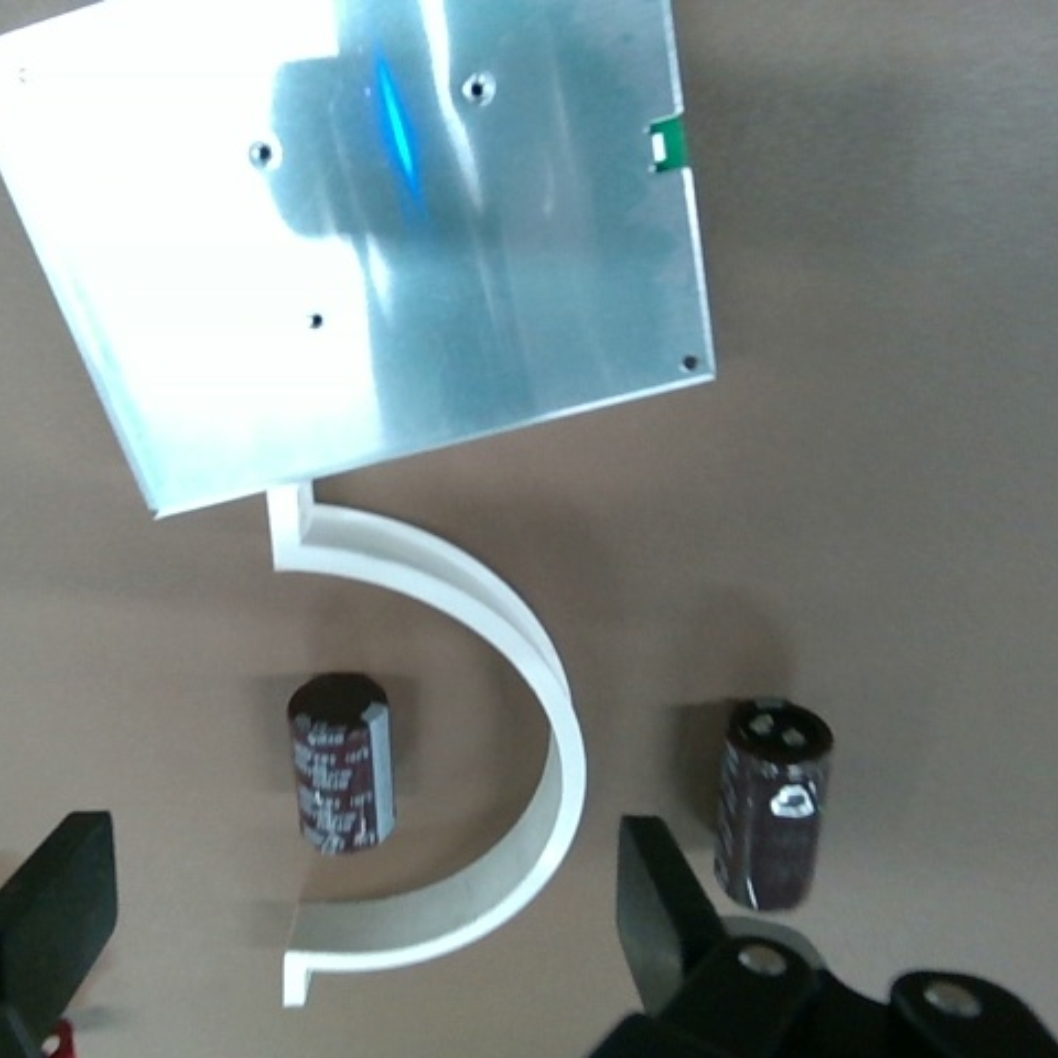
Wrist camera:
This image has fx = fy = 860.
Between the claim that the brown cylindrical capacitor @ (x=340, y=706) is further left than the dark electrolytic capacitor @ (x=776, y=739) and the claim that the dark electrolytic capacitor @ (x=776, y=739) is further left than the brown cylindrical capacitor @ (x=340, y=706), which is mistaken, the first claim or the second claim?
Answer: the second claim
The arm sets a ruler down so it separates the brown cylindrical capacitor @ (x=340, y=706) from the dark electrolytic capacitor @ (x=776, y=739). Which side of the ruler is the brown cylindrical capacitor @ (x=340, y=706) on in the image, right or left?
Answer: left
